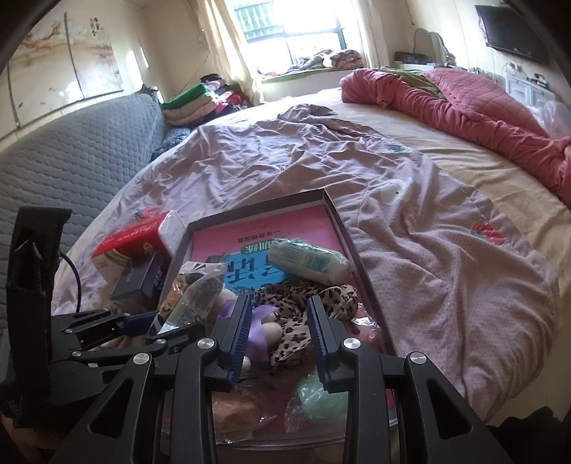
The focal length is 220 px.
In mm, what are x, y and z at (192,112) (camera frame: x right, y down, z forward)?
(-757, -1129, 1528)

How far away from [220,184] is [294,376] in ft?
1.535

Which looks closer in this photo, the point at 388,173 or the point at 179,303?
the point at 179,303

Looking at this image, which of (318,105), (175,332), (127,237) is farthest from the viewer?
(318,105)

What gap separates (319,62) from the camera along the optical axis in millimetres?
2231

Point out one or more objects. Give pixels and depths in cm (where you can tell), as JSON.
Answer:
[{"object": "bright window", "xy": [296, 25]}, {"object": "grey quilted headboard", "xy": [71, 150]}, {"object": "bed", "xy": [446, 167], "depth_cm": 33.9}, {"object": "painted panel", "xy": [64, 60]}]

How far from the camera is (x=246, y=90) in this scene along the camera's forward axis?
2069 millimetres

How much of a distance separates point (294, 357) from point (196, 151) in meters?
0.714

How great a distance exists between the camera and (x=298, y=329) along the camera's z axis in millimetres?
157

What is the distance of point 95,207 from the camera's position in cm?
70.9

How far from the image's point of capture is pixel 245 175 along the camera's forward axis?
508 millimetres

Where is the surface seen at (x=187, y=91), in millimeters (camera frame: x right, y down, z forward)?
(-814, -1322, 1435)

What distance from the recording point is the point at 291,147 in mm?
554

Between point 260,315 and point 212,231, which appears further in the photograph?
point 212,231

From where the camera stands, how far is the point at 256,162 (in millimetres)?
537

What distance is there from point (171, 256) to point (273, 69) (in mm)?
3555

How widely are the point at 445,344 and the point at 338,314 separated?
0.114 m

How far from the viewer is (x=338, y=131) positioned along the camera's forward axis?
57.9 cm
